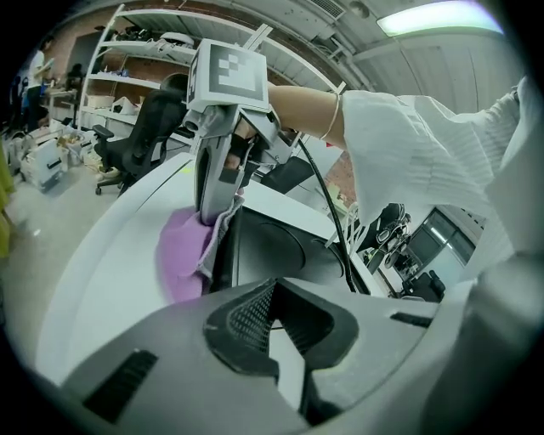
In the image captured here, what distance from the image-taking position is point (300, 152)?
1458 mm

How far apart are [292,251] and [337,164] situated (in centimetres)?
275.1

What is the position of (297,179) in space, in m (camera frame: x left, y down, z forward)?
(-0.181, -0.278, 0.959)

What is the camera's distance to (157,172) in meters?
0.24

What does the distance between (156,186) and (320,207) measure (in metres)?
2.25

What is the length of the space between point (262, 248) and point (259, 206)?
0.853 ft

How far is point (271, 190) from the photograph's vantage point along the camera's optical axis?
571mm

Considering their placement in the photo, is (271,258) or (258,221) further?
(258,221)

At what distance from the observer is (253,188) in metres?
0.48

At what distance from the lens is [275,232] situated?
0.646 feet

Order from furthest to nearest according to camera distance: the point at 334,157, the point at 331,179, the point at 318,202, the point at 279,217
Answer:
the point at 331,179, the point at 318,202, the point at 334,157, the point at 279,217

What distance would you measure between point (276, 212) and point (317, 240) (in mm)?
210

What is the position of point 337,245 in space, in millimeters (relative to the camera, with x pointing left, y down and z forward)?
(-146, 70, 280)

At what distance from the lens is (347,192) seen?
9.388 ft

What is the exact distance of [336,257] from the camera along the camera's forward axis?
0.24m

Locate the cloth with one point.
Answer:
[184, 254]

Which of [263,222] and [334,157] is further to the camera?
[334,157]

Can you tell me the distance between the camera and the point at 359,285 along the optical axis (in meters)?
0.20
